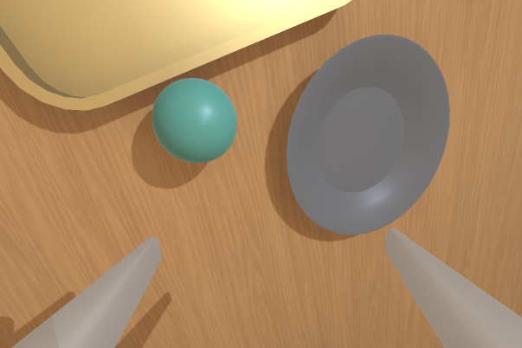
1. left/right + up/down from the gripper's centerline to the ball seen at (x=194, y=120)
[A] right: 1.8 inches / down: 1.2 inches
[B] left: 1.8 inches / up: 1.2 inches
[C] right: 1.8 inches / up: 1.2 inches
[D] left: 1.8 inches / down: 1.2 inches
[B] left: 1.8 inches / up: 1.2 inches
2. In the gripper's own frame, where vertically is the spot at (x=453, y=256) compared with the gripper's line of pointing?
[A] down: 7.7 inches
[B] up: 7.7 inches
[A] down: 7.7 inches
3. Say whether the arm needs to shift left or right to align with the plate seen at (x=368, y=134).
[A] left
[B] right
[B] right
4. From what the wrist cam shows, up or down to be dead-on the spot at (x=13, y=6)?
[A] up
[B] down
[A] up
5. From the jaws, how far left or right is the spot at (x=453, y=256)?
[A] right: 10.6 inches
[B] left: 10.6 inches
[A] right: 10.6 inches
